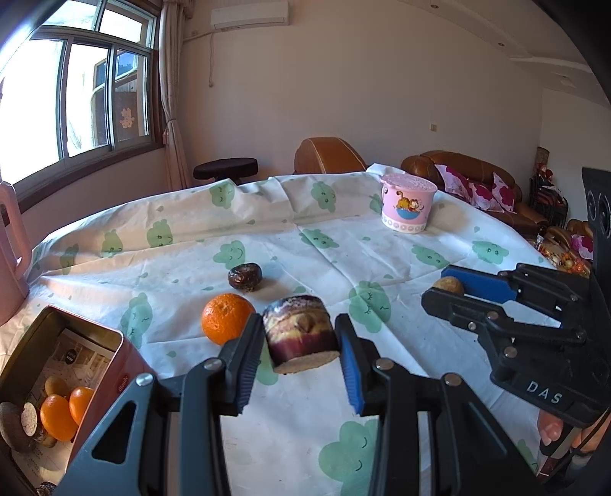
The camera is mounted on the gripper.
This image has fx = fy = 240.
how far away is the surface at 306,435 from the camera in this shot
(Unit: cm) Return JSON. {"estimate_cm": 12.0}
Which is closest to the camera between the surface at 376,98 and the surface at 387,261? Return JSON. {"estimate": "surface at 387,261"}
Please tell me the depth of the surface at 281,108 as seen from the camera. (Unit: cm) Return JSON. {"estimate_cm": 198.9}
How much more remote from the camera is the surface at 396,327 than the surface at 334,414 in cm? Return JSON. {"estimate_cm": 6.5}
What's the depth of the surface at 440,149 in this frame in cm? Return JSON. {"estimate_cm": 222.8}
